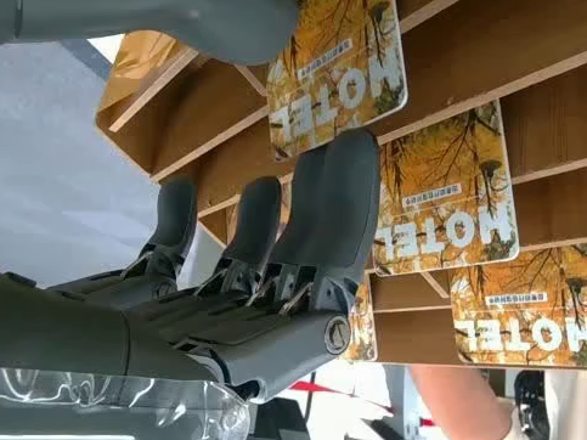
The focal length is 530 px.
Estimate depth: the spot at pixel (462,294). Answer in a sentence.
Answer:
From the viewpoint of this photo, the spot at pixel (462,294) is 0.228m away.
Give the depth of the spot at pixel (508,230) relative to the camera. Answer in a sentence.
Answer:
In camera coordinates, the spot at pixel (508,230) has a depth of 0.176m.
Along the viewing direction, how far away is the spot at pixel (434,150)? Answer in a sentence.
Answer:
The depth of the spot at pixel (434,150) is 0.200m.
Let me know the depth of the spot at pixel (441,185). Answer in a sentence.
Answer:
The spot at pixel (441,185) appears at a camera distance of 0.196m.
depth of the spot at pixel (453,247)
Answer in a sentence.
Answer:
The depth of the spot at pixel (453,247) is 0.191m.
